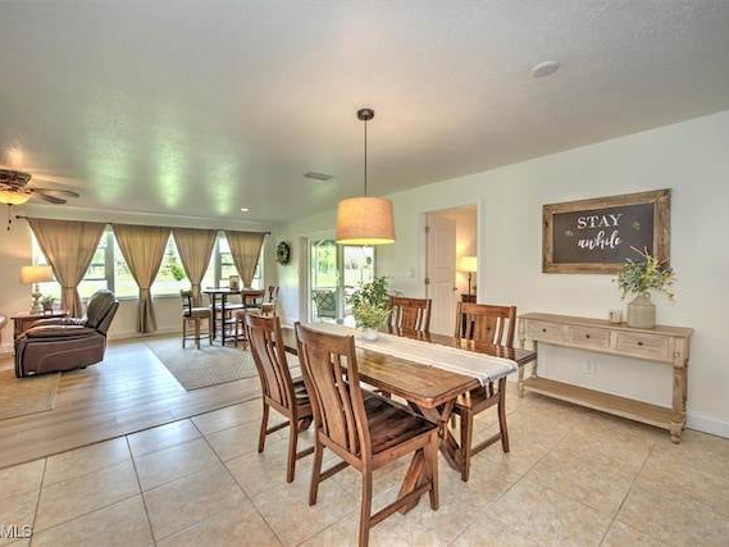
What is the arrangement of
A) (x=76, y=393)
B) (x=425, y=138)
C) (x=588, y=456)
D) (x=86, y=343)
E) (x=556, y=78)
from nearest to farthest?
(x=556, y=78)
(x=588, y=456)
(x=425, y=138)
(x=76, y=393)
(x=86, y=343)

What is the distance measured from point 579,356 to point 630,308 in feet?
2.38

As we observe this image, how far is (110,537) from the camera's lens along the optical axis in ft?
5.23

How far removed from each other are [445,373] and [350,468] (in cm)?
98

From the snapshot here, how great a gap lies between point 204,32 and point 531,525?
2849 millimetres

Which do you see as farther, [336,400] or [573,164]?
[573,164]

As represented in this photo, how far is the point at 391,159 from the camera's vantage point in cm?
334

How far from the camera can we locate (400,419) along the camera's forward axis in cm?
186

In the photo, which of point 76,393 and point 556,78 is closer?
point 556,78

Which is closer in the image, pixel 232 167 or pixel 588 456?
pixel 588 456

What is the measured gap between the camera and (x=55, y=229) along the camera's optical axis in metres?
5.28

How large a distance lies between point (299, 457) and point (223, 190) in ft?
11.9

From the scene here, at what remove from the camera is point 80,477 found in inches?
80.4

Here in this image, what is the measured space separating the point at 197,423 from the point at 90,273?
4721mm

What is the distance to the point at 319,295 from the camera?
7096mm

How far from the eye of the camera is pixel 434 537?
5.36ft

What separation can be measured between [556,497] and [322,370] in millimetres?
1546

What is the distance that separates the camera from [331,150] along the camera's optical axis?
3.03 m

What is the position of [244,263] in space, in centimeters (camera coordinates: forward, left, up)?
(731, 269, 23)

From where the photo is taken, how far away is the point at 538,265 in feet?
11.3

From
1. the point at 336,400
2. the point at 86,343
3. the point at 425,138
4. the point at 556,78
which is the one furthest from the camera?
the point at 86,343

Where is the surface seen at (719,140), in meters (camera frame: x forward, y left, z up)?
(2.51, -2.57, 0.97)

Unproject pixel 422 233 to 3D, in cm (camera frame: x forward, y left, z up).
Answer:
(455, -77, 54)
